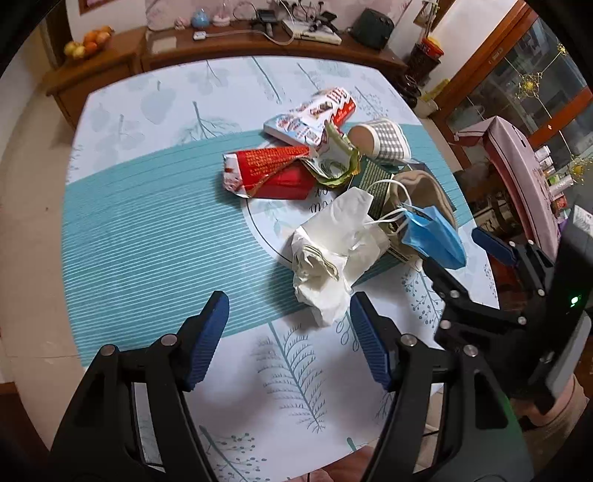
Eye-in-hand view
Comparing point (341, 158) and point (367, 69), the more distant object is point (367, 69).
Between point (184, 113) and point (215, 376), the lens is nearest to point (215, 376).
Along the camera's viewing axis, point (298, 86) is 33.7 cm out.
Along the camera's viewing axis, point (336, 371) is 21.0 cm out.
